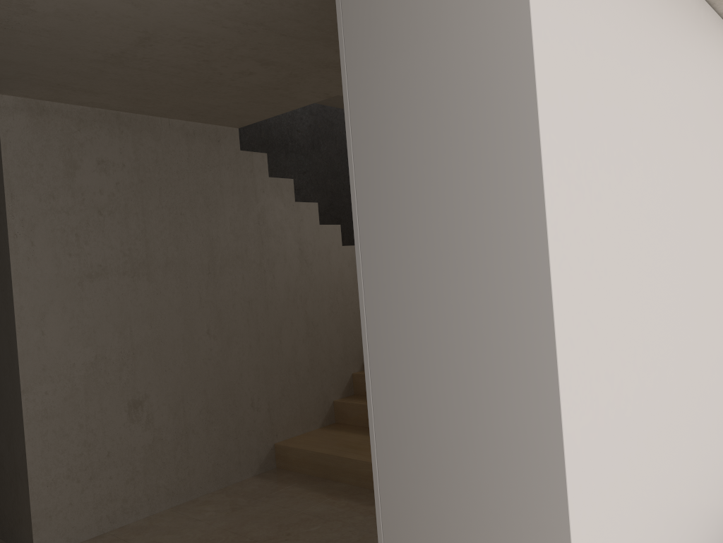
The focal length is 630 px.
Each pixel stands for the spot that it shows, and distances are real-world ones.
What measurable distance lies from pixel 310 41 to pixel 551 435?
218 centimetres

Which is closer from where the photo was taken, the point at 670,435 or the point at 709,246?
the point at 670,435

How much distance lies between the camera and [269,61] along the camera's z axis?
3176mm

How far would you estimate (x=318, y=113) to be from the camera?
631cm

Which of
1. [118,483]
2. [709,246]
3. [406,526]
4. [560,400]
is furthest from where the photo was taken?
[118,483]

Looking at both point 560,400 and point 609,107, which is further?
point 609,107

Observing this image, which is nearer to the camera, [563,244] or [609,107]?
[563,244]

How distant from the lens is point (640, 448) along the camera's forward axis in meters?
1.84

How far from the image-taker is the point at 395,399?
5.82 feet

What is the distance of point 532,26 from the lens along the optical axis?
1.45 meters

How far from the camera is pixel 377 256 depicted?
179 cm

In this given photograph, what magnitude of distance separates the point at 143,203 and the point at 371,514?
234cm

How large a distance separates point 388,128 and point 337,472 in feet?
9.97

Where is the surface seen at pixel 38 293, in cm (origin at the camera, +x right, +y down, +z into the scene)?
(-178, 12, 344)

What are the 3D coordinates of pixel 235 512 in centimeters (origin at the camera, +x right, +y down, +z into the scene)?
(-77, 146, 381)

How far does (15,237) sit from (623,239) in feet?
10.0

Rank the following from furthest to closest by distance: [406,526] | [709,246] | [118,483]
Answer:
[118,483]
[709,246]
[406,526]

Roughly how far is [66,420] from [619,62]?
10.8 feet

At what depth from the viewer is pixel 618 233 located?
180 centimetres

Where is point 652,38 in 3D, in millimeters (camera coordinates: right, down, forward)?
(995, -797, 2144)

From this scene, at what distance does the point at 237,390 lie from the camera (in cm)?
441

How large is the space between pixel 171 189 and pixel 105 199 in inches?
18.3

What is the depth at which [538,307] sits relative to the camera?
1473mm
